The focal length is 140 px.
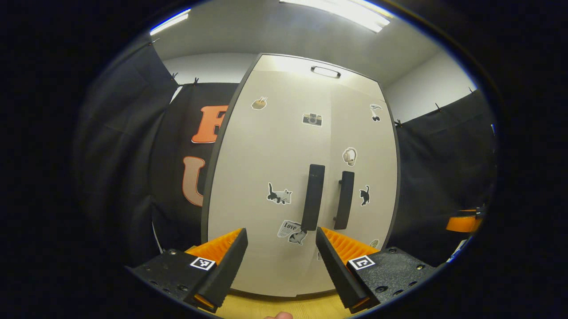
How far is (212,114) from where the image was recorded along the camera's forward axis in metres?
0.82

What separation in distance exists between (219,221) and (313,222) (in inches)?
7.80

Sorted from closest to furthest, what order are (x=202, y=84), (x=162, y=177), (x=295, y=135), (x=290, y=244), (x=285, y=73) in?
(x=290, y=244), (x=295, y=135), (x=285, y=73), (x=162, y=177), (x=202, y=84)

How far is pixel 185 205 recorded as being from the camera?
70.0 centimetres

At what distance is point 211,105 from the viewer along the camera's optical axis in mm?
834

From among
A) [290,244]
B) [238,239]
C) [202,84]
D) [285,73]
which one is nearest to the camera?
[238,239]

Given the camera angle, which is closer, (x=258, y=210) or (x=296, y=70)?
(x=258, y=210)

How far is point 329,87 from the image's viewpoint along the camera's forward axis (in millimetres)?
382

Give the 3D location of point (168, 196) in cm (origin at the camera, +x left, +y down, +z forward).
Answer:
(72.9, 25.0, 65.8)

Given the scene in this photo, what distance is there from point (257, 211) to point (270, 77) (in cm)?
43.3

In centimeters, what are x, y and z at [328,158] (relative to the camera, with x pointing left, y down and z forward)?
(-10.4, -0.8, 31.8)

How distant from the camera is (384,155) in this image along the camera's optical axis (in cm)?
33.7

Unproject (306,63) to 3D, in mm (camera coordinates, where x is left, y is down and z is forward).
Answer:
(-92, -436, 422)

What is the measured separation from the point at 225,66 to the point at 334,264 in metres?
1.57

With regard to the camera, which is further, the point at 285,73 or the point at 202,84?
the point at 202,84

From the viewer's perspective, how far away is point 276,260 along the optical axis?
24.2 centimetres

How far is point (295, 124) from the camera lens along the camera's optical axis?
333mm

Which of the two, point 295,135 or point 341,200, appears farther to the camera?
point 295,135

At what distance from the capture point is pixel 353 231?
11.00 inches

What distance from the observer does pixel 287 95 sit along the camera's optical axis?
35.8 centimetres

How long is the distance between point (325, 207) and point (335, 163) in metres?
0.12

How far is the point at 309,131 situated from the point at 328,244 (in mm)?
283

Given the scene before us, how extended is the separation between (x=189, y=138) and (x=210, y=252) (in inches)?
36.00
